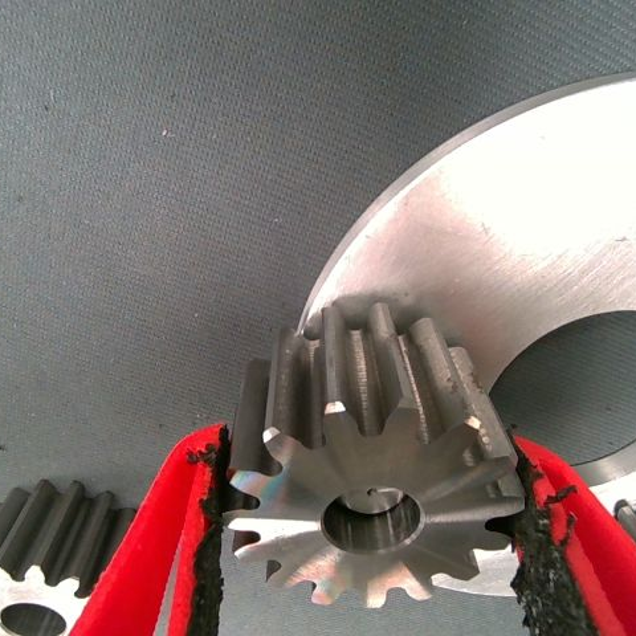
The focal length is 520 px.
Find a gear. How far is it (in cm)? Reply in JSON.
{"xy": [384, 433], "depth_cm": 7.4}
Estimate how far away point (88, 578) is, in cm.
12.4
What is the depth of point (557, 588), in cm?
7.1
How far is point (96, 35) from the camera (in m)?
0.09
